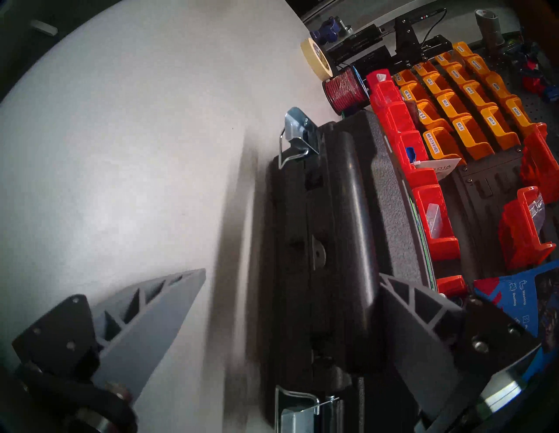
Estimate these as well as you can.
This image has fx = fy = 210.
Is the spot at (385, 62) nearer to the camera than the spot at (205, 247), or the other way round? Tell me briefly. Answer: The spot at (205, 247) is nearer.
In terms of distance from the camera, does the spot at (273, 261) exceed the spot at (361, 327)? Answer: yes
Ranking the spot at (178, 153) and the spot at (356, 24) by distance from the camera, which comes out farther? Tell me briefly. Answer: the spot at (356, 24)
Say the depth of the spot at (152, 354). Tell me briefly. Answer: Looks like 2.7 inches.
